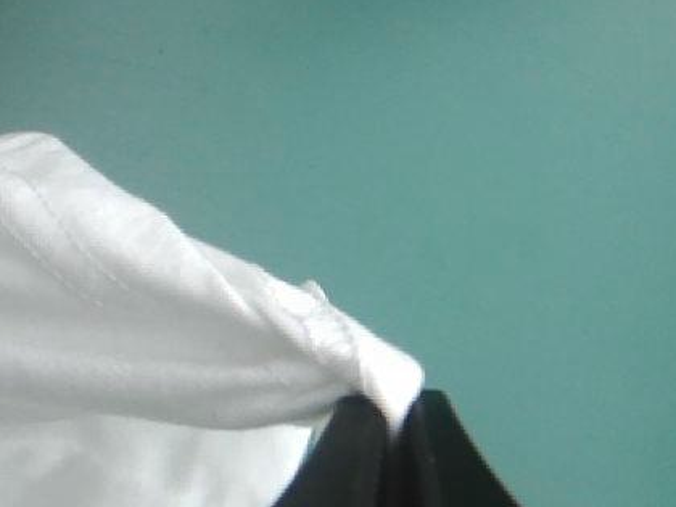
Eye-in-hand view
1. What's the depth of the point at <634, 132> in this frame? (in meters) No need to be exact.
0.38 m
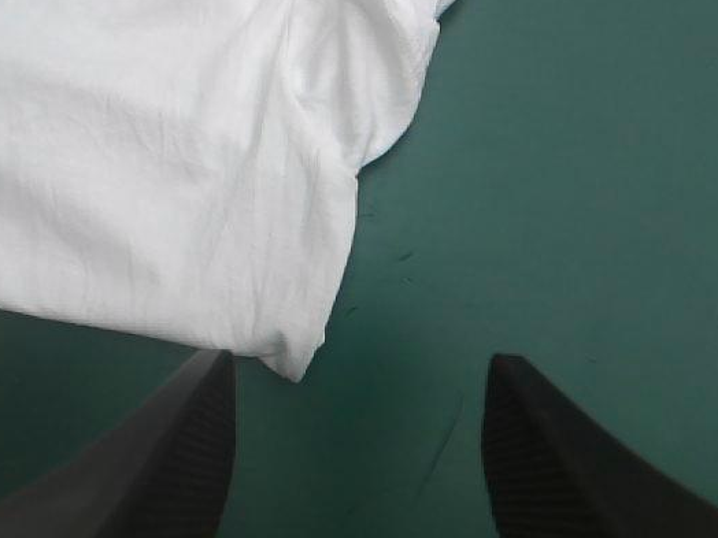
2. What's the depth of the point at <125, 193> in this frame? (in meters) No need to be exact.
0.27 m
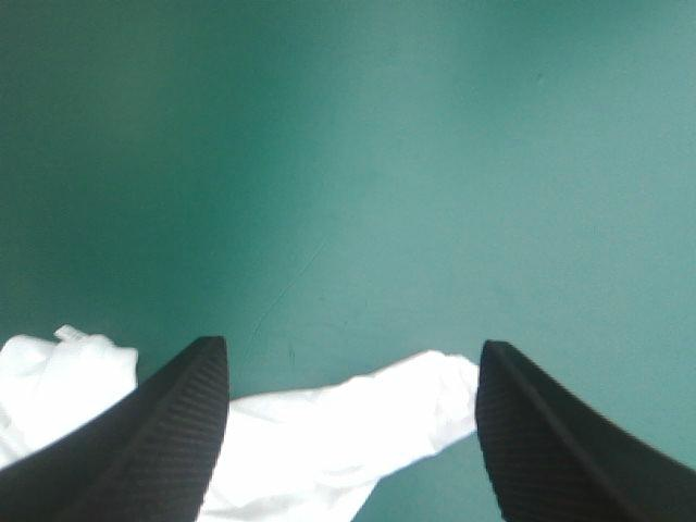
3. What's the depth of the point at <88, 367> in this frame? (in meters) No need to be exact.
0.32 m
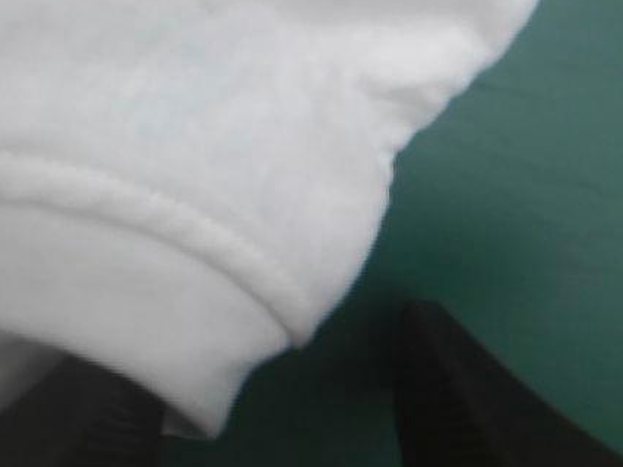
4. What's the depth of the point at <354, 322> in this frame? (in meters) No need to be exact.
0.12 m
